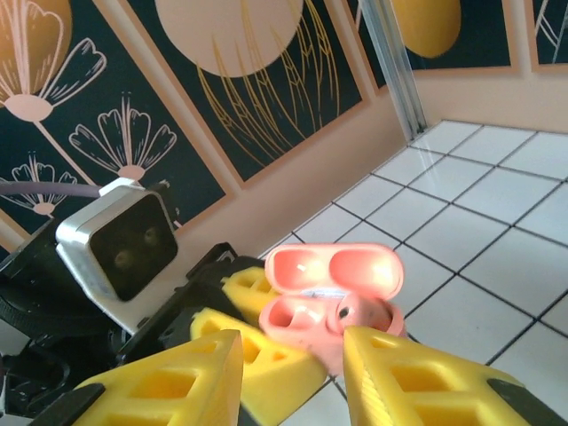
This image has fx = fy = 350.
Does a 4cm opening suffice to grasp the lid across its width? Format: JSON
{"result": true}
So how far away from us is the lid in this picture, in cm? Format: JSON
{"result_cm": 14.0}
